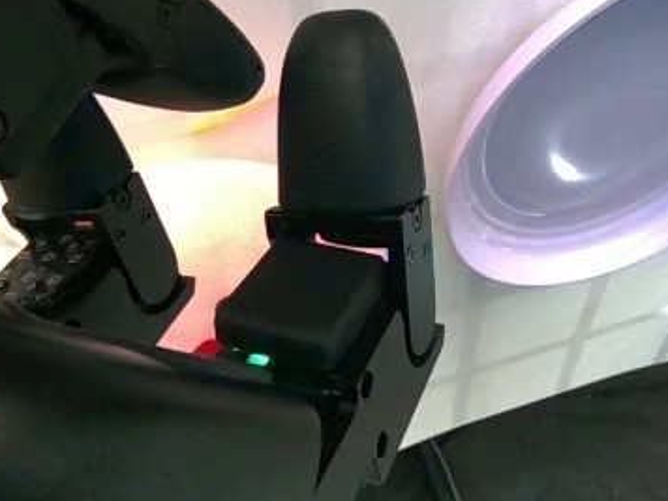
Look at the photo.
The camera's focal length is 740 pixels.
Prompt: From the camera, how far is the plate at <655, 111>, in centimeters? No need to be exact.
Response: 36 cm

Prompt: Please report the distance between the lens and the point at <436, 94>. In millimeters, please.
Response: 320 mm

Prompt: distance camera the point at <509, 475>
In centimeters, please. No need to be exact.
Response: 86 cm

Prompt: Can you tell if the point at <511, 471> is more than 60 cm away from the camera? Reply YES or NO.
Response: YES

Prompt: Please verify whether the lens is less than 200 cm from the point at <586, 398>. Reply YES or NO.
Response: YES

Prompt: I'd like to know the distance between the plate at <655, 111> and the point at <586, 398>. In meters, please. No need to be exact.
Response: 0.62 m

